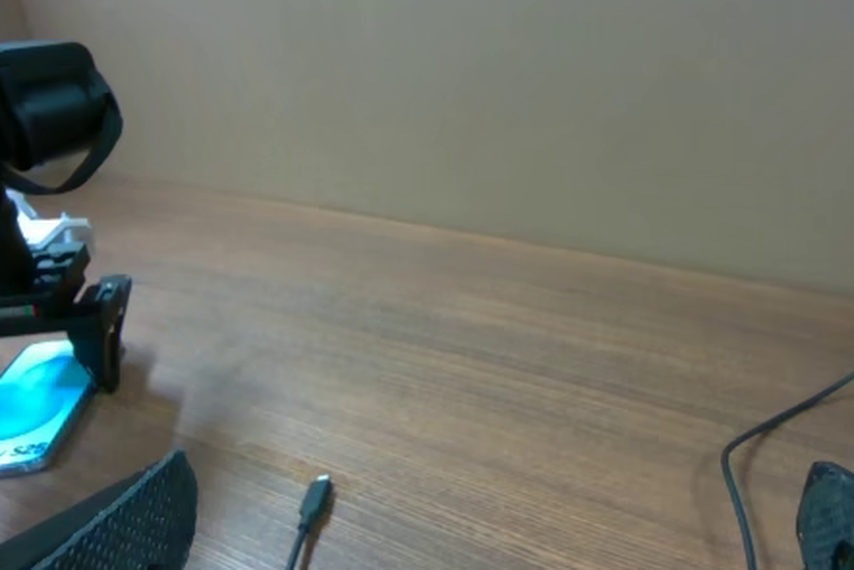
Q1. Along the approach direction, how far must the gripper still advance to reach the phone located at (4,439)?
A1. The axial distance from the jaws to the phone located at (4,439) is 0.219 m.

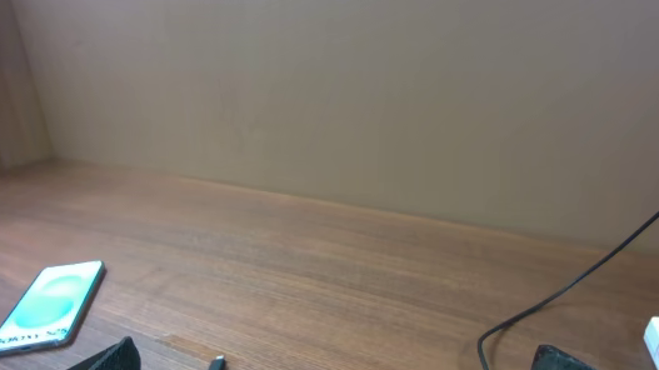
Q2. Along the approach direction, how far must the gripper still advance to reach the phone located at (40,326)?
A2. The axial distance from the jaws to the phone located at (40,326) is 0.229 m.

